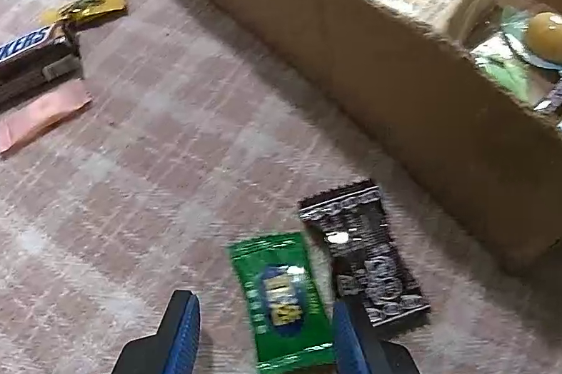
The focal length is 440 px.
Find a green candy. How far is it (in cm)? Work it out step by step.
Location: (273, 265)
Endpoints: (248, 312), (318, 294)
Size in pixels = √((318 - 248)² + (312 - 294)²) = 72 px
True size ≈ 2.1 cm
Depth = focal length × true size / size in pixels = 440 × 2.1 / 72 = 12.8 cm
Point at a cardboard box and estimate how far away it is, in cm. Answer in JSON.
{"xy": [491, 159], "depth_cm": 11.1}
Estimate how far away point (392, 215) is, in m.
0.148
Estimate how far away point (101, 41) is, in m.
0.209
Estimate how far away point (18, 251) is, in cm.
14.8
